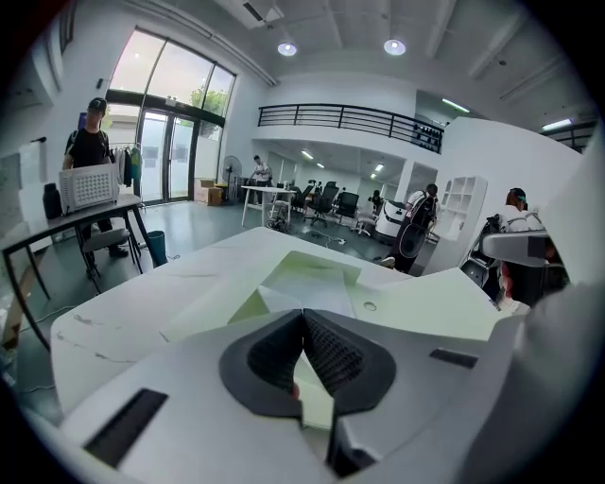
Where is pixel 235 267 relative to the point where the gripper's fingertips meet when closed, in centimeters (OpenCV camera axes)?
(-18.8, 1.9, 25.7)

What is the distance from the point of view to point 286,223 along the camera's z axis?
3.514 m

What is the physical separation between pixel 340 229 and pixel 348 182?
144.00 inches

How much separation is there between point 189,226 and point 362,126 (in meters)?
5.607

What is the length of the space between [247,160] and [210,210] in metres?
3.045

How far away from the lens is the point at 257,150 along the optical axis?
18.123 ft

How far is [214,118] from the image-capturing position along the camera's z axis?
340.1 centimetres

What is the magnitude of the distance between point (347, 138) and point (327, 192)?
2101 millimetres

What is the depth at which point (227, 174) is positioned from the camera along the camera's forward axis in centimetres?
424.8

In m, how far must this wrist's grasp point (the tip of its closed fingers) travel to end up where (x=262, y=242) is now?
0.450

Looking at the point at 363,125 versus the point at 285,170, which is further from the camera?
the point at 285,170

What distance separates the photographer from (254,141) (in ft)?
16.937

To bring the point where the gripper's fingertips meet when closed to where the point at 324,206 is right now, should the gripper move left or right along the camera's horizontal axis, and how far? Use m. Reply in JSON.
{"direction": "right", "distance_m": 0.619}

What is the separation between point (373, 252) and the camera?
2924 millimetres

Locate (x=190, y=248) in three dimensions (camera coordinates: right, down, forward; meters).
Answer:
(-1.620, 0.109, 1.780)

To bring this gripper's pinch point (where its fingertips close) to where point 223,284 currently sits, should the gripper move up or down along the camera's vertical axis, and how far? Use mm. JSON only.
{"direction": "down", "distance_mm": 47}

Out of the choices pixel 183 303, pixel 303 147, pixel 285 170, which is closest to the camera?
pixel 183 303

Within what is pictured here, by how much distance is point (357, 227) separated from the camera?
445.1cm

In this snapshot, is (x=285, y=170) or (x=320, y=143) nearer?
(x=320, y=143)

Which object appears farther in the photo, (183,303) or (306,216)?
(306,216)

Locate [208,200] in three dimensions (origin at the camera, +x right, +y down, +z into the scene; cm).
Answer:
(-283.8, -120.9, 383.0)

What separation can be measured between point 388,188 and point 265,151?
19.805 ft

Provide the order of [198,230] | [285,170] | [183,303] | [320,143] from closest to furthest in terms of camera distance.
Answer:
[183,303]
[198,230]
[320,143]
[285,170]

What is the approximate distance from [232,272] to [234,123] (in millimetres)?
6015

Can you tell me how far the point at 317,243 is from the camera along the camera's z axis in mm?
2794

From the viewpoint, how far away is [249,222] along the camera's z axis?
3.147 metres

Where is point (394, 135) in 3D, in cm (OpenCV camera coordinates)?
(296.6, -337.3, 351.9)
